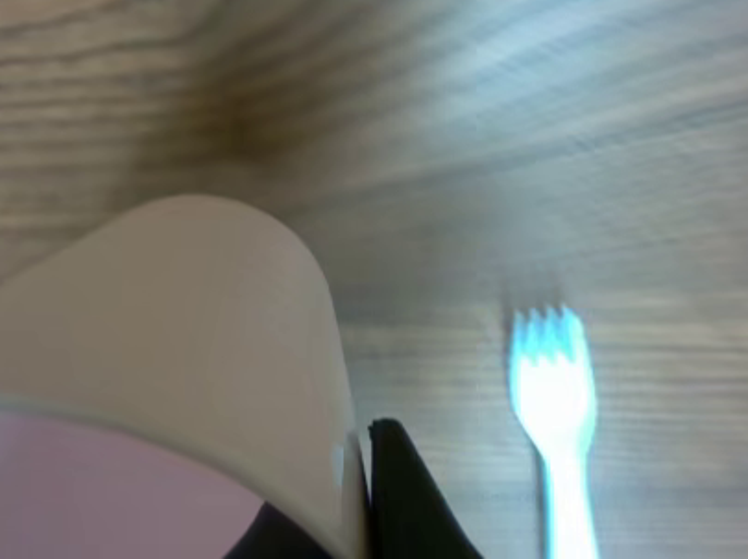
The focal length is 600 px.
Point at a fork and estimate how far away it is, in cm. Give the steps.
Location: (553, 390)
Edges: (527, 433), (594, 432)
Size in the image = √((594 - 527)² + (433 - 432)²) = 67 px
Physical size ≈ 2.4 cm
Depth = focal length · physical size / size in the image = 600 · 2.4 / 67 = 21.5 cm
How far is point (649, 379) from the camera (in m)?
0.20
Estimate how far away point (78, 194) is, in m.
0.20
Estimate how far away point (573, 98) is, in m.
0.18
